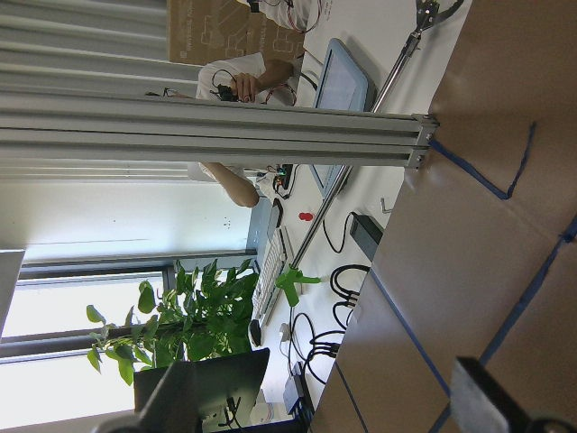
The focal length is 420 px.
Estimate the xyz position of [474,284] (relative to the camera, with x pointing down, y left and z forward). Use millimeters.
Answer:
(77, -209, 475)

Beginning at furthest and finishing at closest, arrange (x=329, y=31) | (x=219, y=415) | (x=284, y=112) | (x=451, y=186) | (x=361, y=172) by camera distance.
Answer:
(x=219, y=415) > (x=329, y=31) > (x=361, y=172) > (x=451, y=186) > (x=284, y=112)

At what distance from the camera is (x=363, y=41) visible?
832 mm

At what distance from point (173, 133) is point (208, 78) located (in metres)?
1.159

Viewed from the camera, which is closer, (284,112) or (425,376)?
(284,112)

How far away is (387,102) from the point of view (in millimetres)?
761

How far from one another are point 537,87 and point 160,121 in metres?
0.364

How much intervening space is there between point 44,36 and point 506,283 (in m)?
3.258

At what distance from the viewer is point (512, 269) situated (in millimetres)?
428

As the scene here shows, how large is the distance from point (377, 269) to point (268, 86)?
92.1 cm

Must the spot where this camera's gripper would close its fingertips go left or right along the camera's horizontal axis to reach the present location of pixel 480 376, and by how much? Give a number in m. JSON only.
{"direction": "right", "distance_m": 0.047}

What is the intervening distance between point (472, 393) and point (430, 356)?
46.2cm

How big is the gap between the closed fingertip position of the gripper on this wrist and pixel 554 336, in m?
0.328

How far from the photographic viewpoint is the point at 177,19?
2546mm

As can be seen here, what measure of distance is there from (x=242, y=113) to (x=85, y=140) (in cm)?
15.5

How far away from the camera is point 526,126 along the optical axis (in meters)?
0.408

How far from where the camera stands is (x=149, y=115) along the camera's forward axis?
1.344 ft

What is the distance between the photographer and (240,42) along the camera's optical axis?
106.85 inches

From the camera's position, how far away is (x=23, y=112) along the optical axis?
376 millimetres

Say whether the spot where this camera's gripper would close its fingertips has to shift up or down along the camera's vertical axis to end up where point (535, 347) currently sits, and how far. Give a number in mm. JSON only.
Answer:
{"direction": "down", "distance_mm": 70}

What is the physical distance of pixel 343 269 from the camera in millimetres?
779

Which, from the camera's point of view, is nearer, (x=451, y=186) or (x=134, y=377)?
(x=451, y=186)

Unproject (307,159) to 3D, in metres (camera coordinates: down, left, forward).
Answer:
(-0.067, -0.020, 0.488)

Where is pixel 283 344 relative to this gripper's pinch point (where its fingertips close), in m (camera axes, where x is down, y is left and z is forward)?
(0.347, 0.034, 1.171)

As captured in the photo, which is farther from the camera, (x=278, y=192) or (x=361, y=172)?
(x=278, y=192)

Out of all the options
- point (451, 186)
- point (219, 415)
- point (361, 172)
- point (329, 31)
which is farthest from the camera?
point (219, 415)

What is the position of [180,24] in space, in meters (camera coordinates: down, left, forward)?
(-1.174, 0.671, 2.565)
